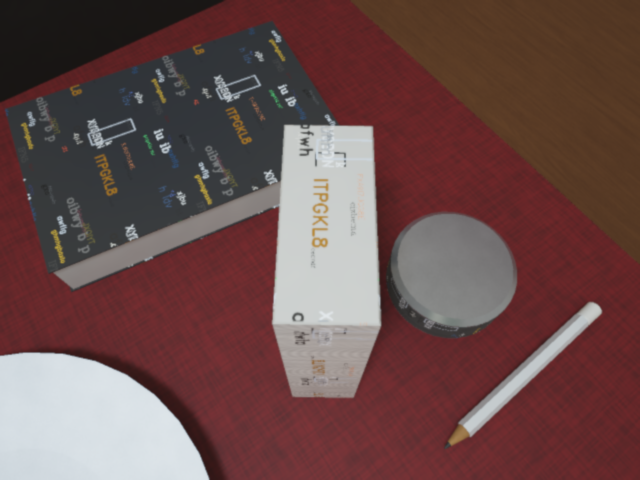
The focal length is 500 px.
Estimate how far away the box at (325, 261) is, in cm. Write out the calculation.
Physical span ≈ 3.9 cm
Edge pixels: (276, 261), (377, 261)
Span in pixels = 377 - 276 = 101 px
Depth = focal length × physical span / span in pixels = 500 × 3.9 / 101 = 19.3 cm
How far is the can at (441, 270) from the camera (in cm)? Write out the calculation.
Physical span ≈ 8.2 cm
Edge pixels: (393, 247), (507, 303)
Span in pixels = √((507 - 393)² + (303 - 247)²) = 127 px
Depth = focal length × physical span / span in pixels = 500 × 8.2 / 127 = 32.3 cm
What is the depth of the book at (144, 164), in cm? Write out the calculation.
Physical span ≈ 23.0 cm
Edge pixels: (30, 203), (326, 105)
Span in pixels = √((326 - 30)² + (203 - 105)²) = 312 px
Depth = focal length × physical span / span in pixels = 500 × 23.0 / 312 = 36.9 cm
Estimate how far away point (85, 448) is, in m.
0.306
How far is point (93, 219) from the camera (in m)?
0.346
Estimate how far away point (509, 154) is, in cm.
41.5
